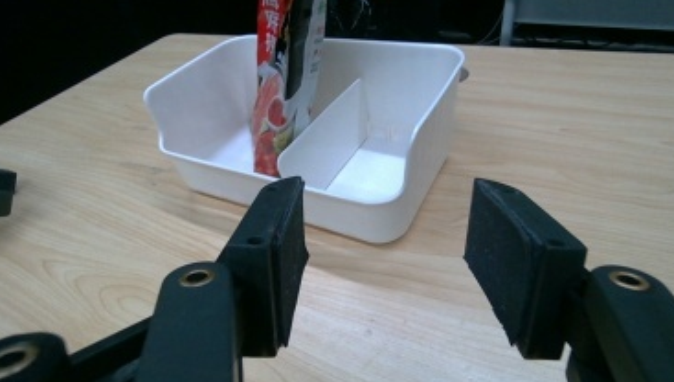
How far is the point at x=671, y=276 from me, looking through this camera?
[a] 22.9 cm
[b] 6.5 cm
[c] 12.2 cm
a
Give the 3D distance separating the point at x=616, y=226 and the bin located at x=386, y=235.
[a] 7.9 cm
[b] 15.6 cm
b
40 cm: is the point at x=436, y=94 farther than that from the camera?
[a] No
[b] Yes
a
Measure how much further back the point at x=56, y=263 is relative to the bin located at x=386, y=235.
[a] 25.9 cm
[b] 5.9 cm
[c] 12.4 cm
b
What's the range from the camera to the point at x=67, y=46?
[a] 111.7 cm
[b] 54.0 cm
a
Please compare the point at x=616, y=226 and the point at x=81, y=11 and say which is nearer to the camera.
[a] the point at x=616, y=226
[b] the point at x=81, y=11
a
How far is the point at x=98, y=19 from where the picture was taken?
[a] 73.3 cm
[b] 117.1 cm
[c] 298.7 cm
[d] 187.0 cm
b
